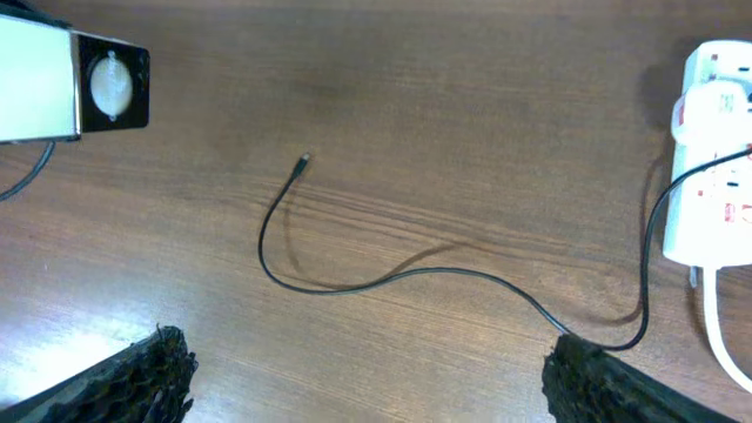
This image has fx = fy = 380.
Estimate the distance between the fingertips and the white socket seen at x=717, y=153. Use cm. No need to be exact. Reply in plain English.
It measures 39 cm.

